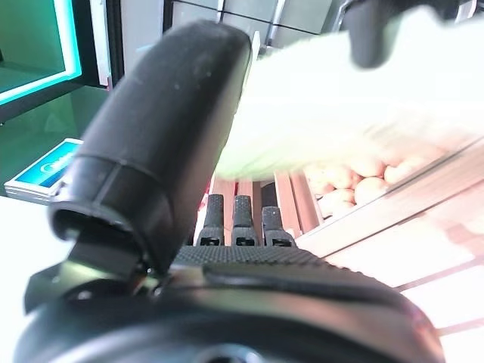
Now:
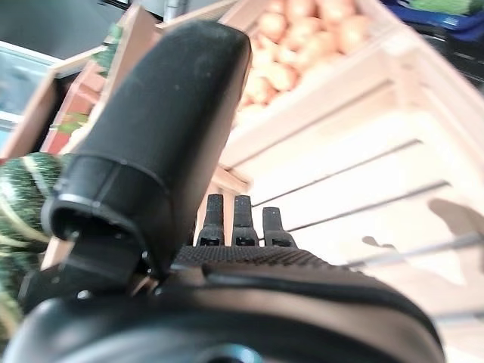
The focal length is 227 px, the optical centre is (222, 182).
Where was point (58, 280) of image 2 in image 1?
on the gripper
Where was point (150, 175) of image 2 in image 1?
on the gripper
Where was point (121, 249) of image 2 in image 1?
on the gripper
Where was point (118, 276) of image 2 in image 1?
on the gripper
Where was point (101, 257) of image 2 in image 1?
on the gripper
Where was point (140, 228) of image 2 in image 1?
on the gripper
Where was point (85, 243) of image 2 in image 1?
on the gripper
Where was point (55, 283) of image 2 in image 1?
on the gripper
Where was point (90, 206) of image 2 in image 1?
on the gripper
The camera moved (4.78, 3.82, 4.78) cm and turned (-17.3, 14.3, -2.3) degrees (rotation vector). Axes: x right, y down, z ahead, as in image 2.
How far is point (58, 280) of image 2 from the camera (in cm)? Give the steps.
In image 1: it moves with the camera, so can't triangulate
Estimated depth ~ 5.1 cm
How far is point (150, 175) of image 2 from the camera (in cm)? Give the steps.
In image 1: it moves with the camera, so can't triangulate
Estimated depth ~ 5.6 cm
